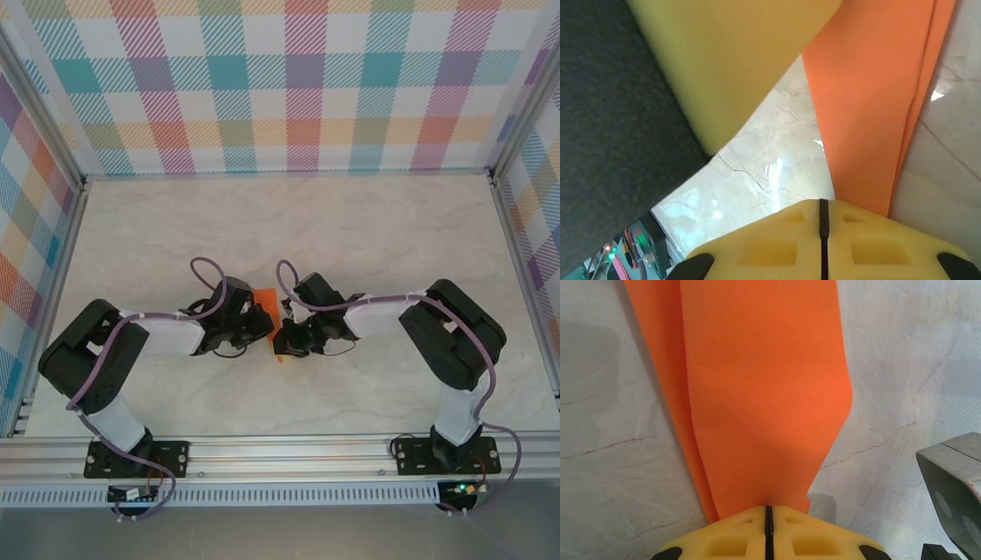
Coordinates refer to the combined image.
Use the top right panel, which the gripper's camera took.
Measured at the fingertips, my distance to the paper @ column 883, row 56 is 51 millimeters.
